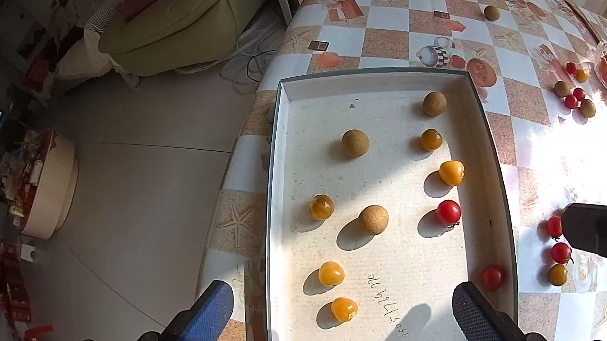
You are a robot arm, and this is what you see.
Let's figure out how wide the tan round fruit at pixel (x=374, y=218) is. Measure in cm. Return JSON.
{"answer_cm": 2.4}

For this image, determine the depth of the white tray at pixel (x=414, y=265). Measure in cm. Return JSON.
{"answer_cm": 22.4}

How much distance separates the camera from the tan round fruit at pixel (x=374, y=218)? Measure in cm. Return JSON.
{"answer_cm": 21.7}

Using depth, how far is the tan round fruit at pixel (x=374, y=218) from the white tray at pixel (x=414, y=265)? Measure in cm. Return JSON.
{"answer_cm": 5.7}

